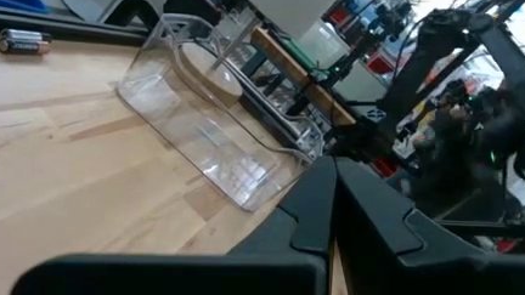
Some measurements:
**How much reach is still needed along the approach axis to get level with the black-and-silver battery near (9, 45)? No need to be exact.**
About 27 cm.

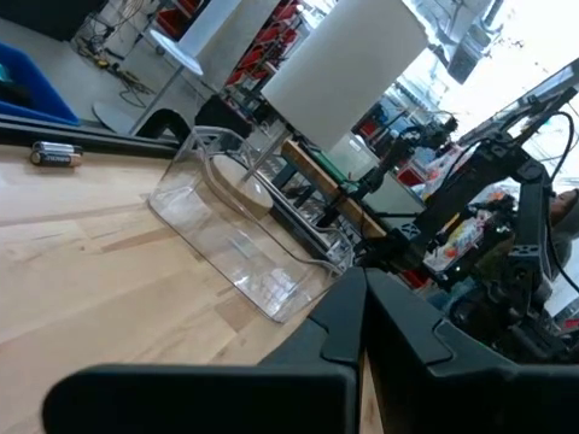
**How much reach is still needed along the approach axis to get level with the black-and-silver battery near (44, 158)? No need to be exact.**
About 27 cm.

